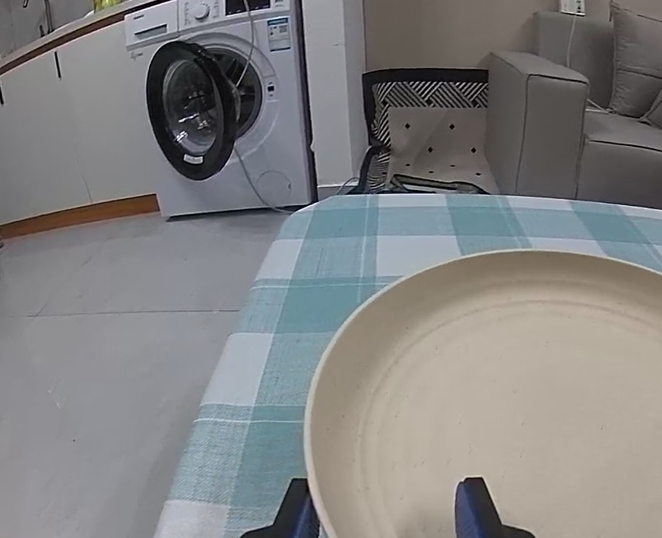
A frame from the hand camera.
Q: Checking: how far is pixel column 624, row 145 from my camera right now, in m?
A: 1.142 m
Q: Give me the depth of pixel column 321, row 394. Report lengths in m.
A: 0.143 m
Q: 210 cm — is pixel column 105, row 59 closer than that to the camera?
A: Yes
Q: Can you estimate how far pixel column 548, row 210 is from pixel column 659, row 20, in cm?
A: 159.6 cm
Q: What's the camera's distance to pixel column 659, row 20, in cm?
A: 130.6 cm
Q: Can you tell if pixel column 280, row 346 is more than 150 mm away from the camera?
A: Yes
